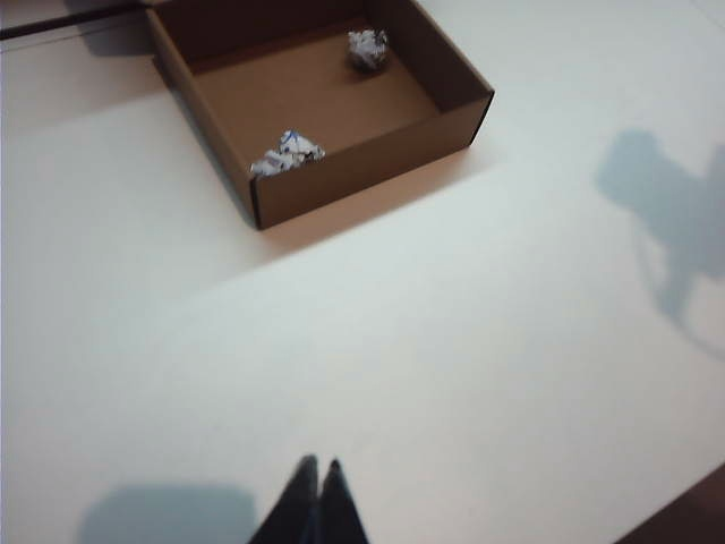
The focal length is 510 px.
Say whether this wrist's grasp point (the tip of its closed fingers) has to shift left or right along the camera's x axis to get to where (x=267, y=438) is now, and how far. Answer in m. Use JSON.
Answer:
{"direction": "left", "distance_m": 0.056}

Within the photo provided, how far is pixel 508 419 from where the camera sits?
0.34 m

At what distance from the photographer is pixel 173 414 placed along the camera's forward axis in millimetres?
322

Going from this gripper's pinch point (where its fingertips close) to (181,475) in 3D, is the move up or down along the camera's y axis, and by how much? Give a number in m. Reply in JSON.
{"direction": "down", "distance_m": 0.082}

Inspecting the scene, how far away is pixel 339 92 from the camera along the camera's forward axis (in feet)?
1.52

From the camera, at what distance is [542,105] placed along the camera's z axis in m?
0.49

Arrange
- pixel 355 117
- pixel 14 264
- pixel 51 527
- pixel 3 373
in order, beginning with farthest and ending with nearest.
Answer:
pixel 355 117
pixel 14 264
pixel 3 373
pixel 51 527

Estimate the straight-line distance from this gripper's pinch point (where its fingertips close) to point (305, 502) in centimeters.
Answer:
1.2

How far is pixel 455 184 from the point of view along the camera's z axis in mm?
432

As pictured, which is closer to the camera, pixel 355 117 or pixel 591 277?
pixel 591 277

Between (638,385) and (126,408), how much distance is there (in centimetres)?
34.5

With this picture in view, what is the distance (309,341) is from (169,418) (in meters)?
0.10

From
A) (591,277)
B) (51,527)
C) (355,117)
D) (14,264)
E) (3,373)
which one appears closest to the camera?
(51,527)

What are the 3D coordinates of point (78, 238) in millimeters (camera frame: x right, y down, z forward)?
(-210, -25, 370)

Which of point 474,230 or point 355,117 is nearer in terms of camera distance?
point 474,230

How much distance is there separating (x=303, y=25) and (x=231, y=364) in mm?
327

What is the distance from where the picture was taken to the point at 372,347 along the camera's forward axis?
35.7 cm

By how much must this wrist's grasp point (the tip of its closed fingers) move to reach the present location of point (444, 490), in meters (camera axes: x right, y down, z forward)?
(0.054, 0.096, 0.225)

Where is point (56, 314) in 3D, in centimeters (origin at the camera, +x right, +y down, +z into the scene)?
(-21.0, 2.7, 34.3)

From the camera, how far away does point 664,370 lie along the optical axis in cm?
37.6

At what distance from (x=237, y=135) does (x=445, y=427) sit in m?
0.28

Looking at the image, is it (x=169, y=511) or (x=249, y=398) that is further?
(x=249, y=398)

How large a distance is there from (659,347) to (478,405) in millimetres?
150

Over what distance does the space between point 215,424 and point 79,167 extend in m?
0.23

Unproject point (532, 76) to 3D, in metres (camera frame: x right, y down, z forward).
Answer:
(0.157, -0.192, 0.504)

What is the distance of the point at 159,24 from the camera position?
1.291 feet

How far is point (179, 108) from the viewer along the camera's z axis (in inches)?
17.12
